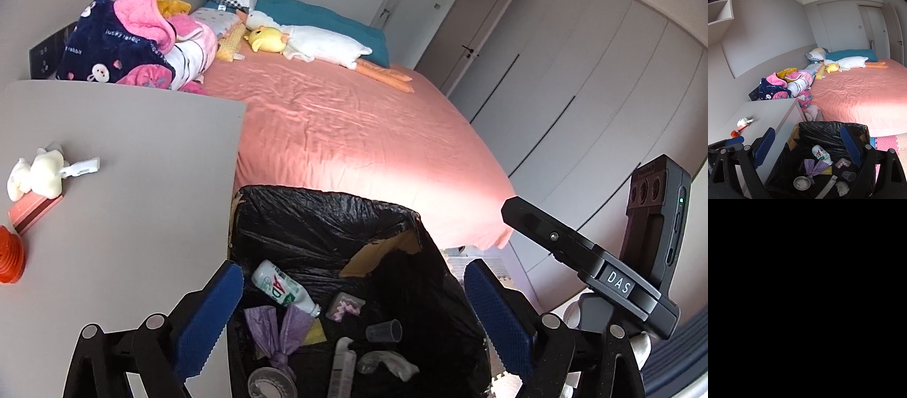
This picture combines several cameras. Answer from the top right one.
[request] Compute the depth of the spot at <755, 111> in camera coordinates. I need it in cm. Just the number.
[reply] 46.7
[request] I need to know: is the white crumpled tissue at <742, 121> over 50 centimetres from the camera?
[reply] no
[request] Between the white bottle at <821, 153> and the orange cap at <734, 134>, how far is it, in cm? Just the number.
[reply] 43.5
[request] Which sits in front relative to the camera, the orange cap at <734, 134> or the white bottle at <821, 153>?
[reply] orange cap
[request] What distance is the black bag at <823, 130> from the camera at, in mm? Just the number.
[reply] 389
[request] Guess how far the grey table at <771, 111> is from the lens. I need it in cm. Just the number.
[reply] 41.8
